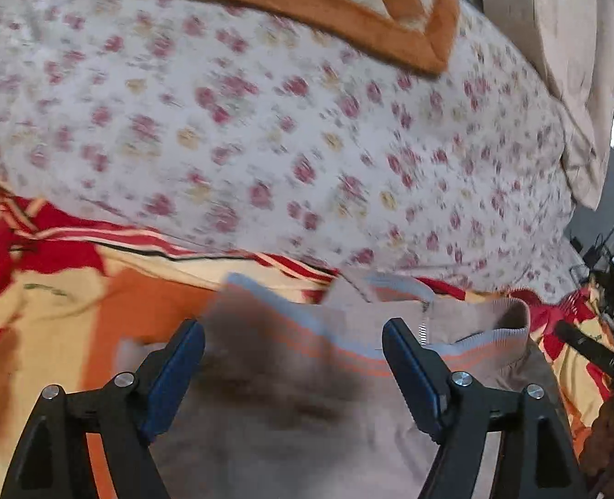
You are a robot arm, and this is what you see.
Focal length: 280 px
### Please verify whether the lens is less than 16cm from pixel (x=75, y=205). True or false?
false

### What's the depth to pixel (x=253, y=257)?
I'd estimate 32.4cm.

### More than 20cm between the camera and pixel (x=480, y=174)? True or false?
true

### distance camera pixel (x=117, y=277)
Roughly 22.4cm from the viewpoint.

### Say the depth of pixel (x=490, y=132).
About 41.2cm.

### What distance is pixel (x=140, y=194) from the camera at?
I'd say 27.1cm.

